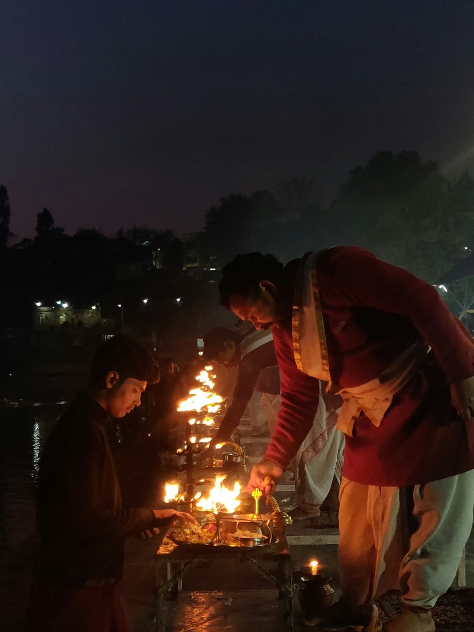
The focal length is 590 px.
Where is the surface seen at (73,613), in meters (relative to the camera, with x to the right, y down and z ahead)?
(-0.79, 1.45, 2.87)

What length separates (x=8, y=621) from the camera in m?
4.61

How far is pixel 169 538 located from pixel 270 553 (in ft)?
2.25

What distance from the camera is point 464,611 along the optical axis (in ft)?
13.0

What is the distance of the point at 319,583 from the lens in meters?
4.13

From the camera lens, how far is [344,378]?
3.38m

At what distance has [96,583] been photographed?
2.95 metres

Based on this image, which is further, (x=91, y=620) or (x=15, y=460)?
(x=15, y=460)

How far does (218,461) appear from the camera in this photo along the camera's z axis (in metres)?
6.83

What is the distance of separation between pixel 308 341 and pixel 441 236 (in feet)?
75.0

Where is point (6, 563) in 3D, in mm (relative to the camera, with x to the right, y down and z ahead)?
(-2392, 2565, 6113)

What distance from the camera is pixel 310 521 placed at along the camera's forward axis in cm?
632

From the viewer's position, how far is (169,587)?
365 cm

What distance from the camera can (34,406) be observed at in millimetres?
29859

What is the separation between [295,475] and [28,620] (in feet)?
12.7

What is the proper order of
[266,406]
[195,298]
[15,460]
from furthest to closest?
[195,298], [15,460], [266,406]

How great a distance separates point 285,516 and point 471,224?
2314 cm

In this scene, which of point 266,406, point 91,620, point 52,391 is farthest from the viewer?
point 52,391

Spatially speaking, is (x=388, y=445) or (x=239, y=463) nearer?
(x=388, y=445)

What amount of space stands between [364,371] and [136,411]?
1929 cm

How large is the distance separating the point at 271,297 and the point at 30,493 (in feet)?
25.1

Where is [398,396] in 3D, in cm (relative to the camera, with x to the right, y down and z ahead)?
(89, 44, 324)
